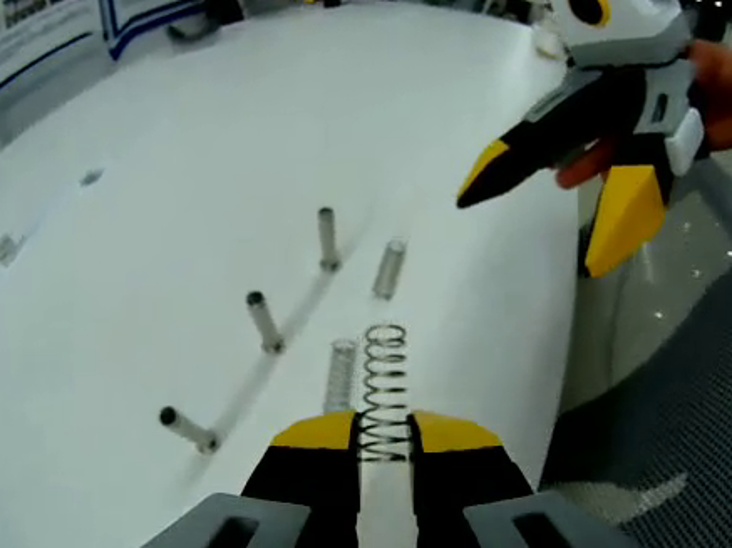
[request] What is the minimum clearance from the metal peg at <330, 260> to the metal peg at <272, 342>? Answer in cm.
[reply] ~7.1 cm
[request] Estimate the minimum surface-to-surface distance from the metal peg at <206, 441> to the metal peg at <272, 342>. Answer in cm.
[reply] ~6.9 cm
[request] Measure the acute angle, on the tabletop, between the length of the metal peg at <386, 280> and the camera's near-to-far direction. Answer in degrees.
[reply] ~17°
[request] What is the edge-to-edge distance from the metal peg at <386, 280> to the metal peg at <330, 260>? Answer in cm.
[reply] ~3.1 cm
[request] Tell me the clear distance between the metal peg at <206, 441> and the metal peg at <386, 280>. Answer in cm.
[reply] ~15.5 cm
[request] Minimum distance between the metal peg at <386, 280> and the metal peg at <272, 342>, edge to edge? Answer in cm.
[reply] ~7.9 cm
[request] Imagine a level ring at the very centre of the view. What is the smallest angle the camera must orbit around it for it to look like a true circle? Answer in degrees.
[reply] ~39°
